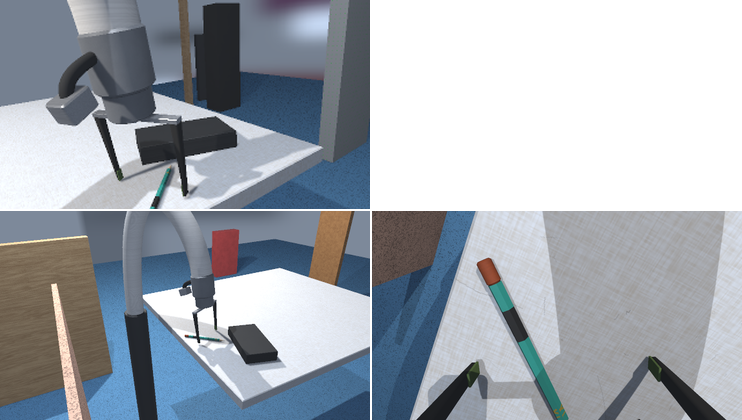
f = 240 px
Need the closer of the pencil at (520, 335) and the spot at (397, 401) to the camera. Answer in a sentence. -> Comparing the pencil at (520, 335) with the spot at (397, 401), the nearer to the camera is the pencil at (520, 335).
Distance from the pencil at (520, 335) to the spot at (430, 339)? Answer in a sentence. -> The spot at (430, 339) and the pencil at (520, 335) sit about 107.0 cm from each other.
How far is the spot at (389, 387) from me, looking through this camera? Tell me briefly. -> The spot at (389, 387) sits 117.9 cm from the camera.
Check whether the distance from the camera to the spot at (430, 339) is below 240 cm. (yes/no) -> yes
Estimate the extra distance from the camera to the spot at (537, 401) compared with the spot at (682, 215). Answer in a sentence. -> The camera's distance to the spot at (537, 401) is greater than its distance to the spot at (682, 215) by 4.9 cm.
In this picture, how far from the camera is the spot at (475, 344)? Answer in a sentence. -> The camera is separated from the spot at (475, 344) by 15.4 cm.
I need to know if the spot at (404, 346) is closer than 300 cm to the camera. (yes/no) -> yes
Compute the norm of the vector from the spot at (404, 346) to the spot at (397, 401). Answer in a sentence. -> The vector from the spot at (404, 346) to the spot at (397, 401) has a length of 33.6 cm.
